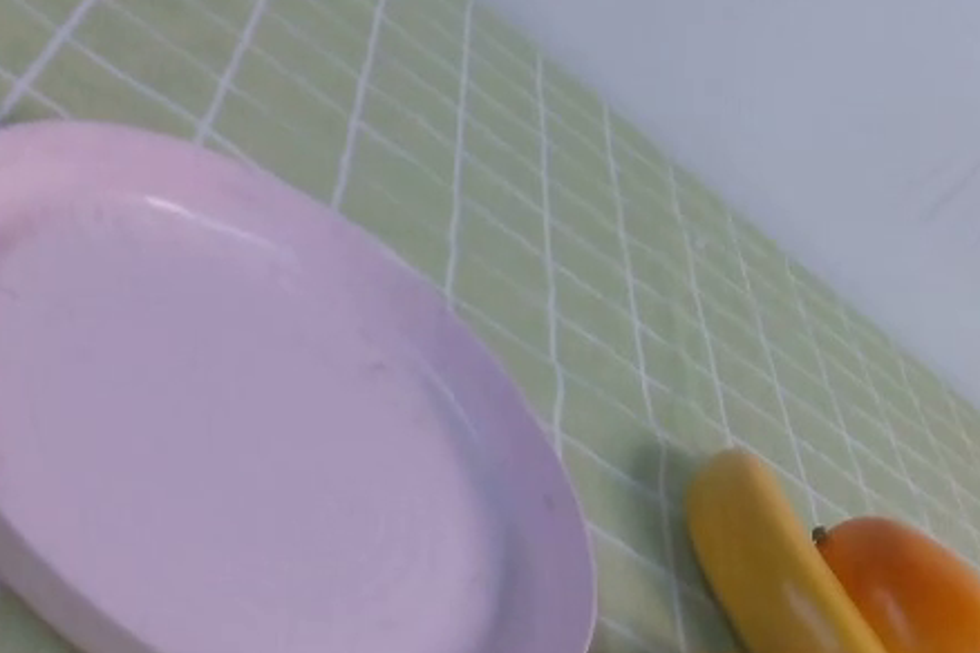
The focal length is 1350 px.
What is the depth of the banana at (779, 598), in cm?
41.0
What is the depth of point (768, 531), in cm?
41.5
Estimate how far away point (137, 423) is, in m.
0.30
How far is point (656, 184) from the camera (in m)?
0.70
